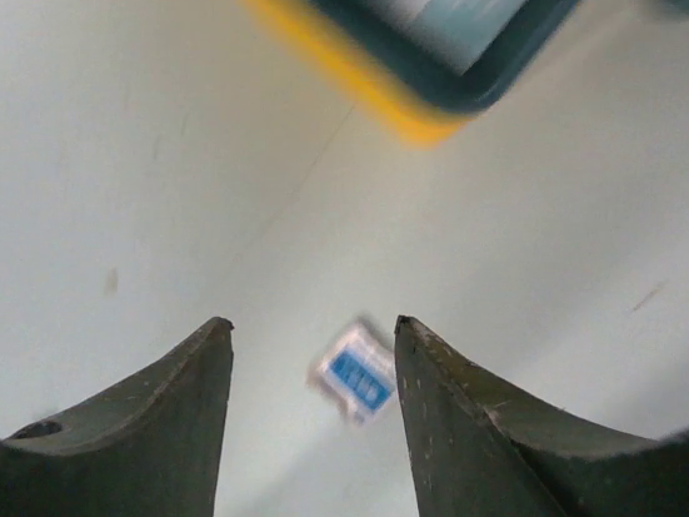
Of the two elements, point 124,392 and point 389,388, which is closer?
point 124,392

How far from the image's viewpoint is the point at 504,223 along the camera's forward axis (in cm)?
32.3

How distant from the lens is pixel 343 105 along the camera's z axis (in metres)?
0.32

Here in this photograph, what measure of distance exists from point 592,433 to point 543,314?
0.866 ft

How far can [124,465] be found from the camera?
0.06 meters

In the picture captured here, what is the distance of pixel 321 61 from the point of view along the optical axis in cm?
32.2

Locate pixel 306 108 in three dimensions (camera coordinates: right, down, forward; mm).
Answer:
(-23, -90, 324)

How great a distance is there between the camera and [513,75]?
0.20m

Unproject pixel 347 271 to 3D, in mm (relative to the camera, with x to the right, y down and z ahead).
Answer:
(1, 8, 329)

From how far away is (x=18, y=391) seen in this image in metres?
0.34

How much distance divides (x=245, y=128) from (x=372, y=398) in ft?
0.60

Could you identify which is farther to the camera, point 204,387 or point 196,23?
point 196,23

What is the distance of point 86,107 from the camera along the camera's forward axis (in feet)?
1.08

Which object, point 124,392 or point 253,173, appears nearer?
point 124,392

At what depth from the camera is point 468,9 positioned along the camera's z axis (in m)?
0.21

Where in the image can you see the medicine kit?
(368,87)

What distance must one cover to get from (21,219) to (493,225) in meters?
0.30

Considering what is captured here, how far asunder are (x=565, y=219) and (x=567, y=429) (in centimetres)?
27.0
